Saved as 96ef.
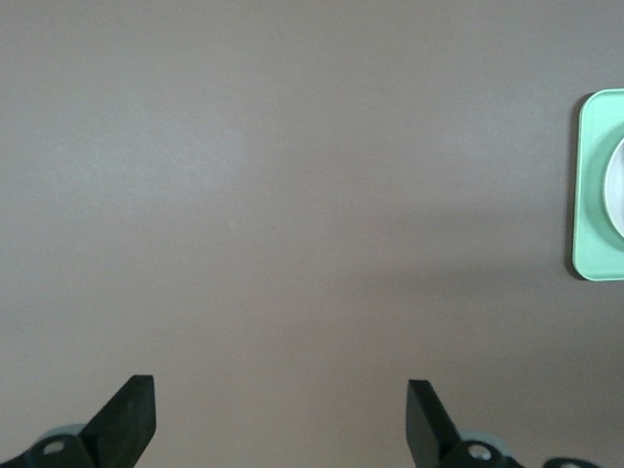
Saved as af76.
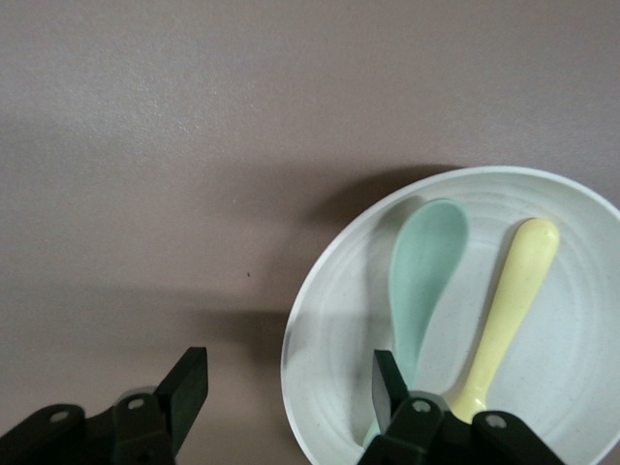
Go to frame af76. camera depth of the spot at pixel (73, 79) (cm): 17
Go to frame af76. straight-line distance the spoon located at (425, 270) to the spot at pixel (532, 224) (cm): 6
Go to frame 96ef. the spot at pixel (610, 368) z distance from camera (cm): 64
